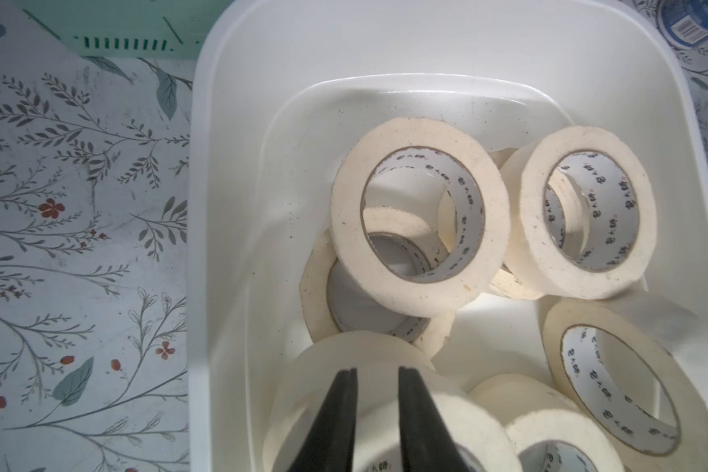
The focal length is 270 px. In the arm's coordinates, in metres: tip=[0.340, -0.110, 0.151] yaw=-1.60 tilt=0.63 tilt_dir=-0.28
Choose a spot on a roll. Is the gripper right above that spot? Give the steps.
Roll: at (416, 144)
Spot straight below the gripper: (345, 317)
Gap right in the picture ≈ 0.038 m
Gap up in the picture ≈ 0.110 m
Picture right, in the arm's axes = (cos(yaw), sin(yaw)) = (cos(-1.60), sin(-1.60)) = (-0.029, -1.000)
Picture up, in the arm's axes = (-sin(yaw), cos(yaw)) = (1.000, -0.029)
Move = gap right * picture right + gap up * picture up = 0.038 * (-0.029, -1.000) + 0.110 * (1.000, -0.029) = (0.109, -0.041) m
Goal = tip + move = (0.340, -0.110) + (0.109, -0.041) = (0.449, -0.151) m
Length of the move = sqrt(0.109^2 + (-0.041)^2) = 0.116 m
Lined up (within 0.02 m)? 0.116 >= 0.02, so no
